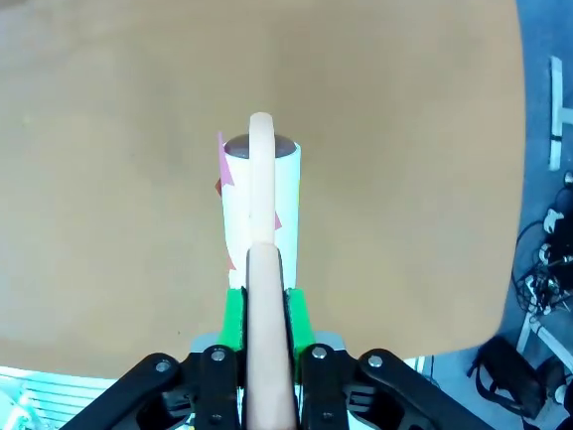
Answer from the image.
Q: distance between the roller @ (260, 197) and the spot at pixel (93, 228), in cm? 30.1 centimetres
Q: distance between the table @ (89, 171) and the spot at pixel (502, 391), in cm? 168.8 centimetres
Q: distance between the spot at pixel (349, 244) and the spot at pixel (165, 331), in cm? 24.9 centimetres
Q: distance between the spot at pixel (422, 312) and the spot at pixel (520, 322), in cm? 111.2 centimetres
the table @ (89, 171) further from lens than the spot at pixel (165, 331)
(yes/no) no
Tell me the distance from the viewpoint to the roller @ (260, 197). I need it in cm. 16.2 centimetres
